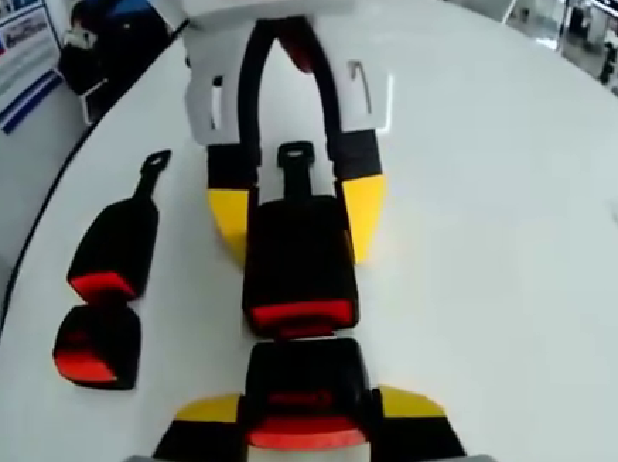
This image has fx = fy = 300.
Pixel x=157, y=75 vs pixel x=422, y=67, which is nearer the lens? Use a full sentence. Between pixel x=157, y=75 and pixel x=422, y=67, the one that comes first in depth is pixel x=422, y=67.
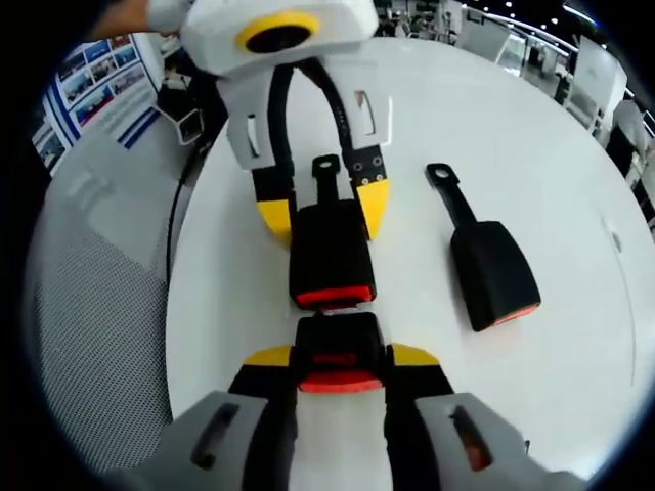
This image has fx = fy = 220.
Pixel x=405, y=335 vs pixel x=451, y=108, which is nearer the lens? Use a full sentence. Between pixel x=405, y=335 and pixel x=451, y=108, the one that comes first in depth is pixel x=405, y=335.
